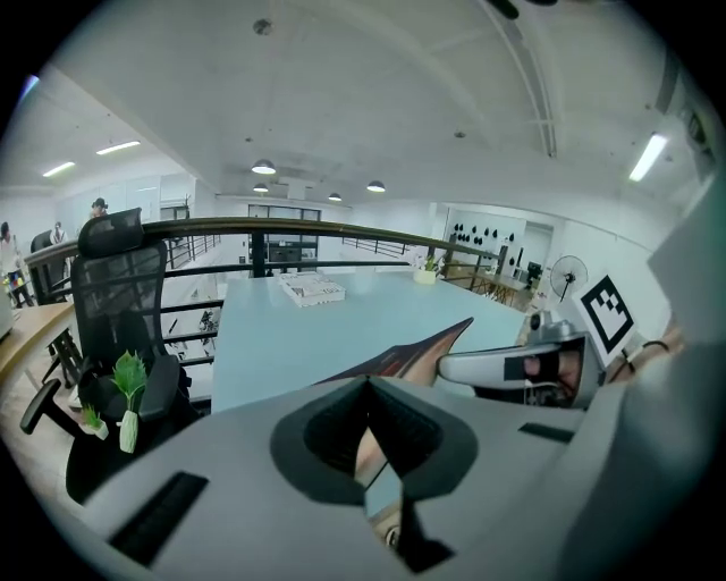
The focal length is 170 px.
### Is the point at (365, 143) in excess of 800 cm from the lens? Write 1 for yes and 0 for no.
0

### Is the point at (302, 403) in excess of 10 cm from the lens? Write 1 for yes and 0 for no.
0

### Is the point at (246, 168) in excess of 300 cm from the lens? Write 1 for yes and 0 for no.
1

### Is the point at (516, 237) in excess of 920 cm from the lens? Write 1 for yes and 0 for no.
0

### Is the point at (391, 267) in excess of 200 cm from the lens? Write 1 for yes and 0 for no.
0

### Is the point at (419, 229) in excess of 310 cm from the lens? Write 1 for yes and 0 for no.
1

